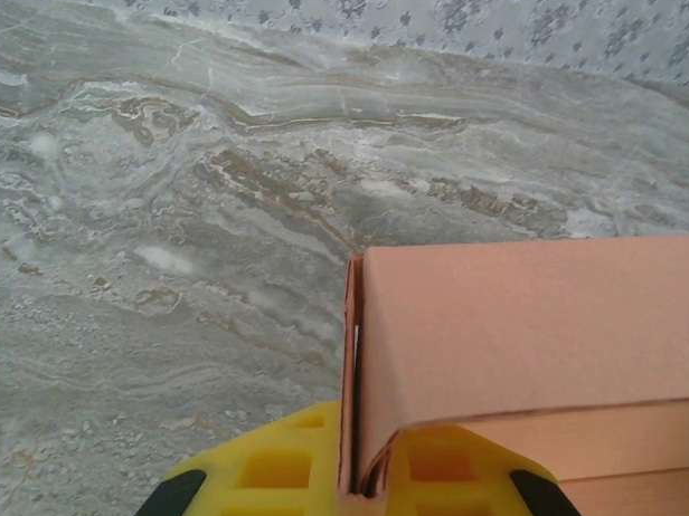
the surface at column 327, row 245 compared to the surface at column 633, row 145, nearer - the surface at column 327, row 245
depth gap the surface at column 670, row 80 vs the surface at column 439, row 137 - 24.1 cm
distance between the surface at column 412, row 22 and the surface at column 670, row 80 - 42.5 cm
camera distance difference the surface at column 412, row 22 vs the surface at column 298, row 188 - 15.7 cm
